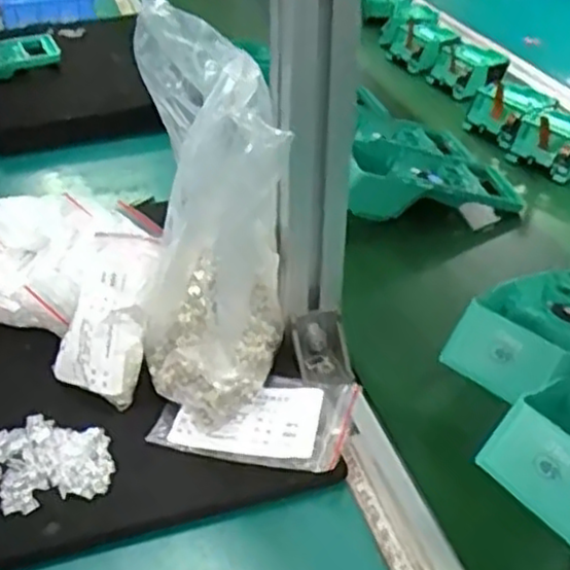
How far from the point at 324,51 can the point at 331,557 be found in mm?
277

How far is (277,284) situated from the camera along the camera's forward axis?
52.1 centimetres

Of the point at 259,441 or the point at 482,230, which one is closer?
the point at 259,441

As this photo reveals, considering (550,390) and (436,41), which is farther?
(436,41)

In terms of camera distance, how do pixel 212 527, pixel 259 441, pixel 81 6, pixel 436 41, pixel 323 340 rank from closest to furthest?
pixel 212 527
pixel 259 441
pixel 323 340
pixel 436 41
pixel 81 6

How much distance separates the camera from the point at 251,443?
47.3 centimetres

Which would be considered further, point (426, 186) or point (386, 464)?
point (426, 186)

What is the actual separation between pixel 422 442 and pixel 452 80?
0.60m

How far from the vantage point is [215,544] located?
41.6 centimetres

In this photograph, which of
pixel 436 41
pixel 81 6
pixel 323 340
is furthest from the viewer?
pixel 81 6

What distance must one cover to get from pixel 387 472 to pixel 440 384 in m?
0.10

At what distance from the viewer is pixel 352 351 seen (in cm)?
54.4

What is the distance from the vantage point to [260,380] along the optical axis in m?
0.51

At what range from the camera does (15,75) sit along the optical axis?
100.3cm

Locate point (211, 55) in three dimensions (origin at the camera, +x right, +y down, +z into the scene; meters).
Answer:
(-0.041, -0.129, 0.434)

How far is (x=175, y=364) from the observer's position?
1.644ft

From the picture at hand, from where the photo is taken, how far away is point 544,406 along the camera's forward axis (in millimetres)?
479

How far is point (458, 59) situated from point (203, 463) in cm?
68.7

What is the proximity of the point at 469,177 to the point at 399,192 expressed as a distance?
95mm

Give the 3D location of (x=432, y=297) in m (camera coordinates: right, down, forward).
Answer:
(0.126, 0.011, 0.659)

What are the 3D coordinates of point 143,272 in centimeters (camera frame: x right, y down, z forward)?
(-9.1, -0.8, 49.1)

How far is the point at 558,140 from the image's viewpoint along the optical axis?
2.554 ft

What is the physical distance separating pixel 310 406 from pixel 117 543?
0.15 metres
